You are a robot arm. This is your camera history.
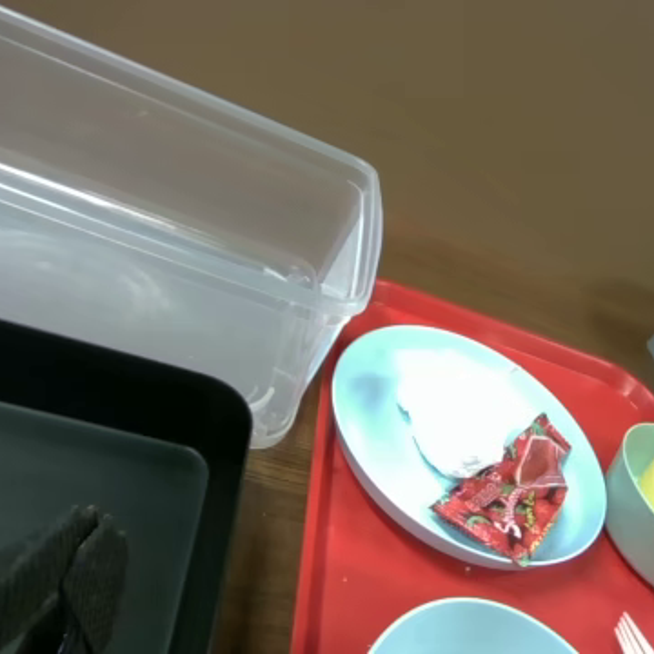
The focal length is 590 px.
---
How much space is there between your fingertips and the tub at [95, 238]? 0.195 m
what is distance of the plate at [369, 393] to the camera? 0.373 m
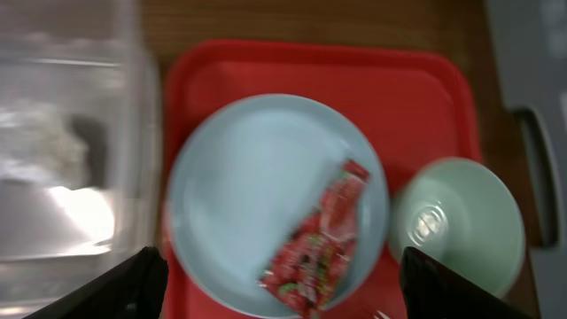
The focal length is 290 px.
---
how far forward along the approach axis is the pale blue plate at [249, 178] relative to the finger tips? 0.153 m
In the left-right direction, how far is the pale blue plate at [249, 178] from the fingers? 0.031 m left
